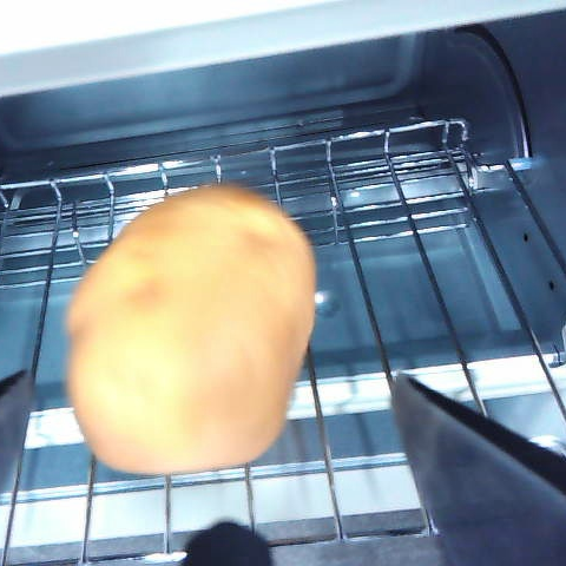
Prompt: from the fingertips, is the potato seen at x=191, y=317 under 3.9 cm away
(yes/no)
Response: Yes

